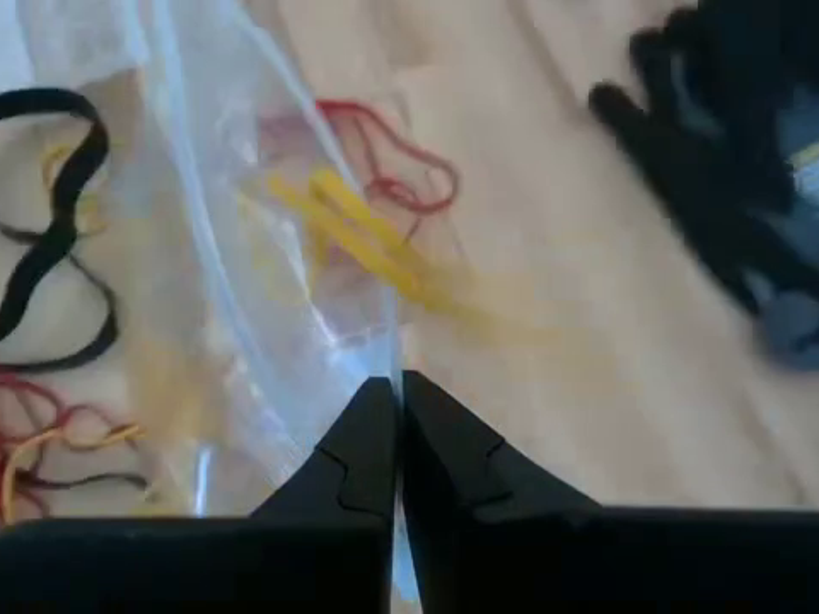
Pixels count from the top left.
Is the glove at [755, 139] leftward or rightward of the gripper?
right
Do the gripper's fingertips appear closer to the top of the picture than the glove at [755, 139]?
no
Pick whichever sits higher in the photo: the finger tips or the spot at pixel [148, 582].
the finger tips
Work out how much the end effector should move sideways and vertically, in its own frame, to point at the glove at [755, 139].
right 19.1 centimeters, up 3.9 centimeters
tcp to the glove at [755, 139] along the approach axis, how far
18.3 centimeters
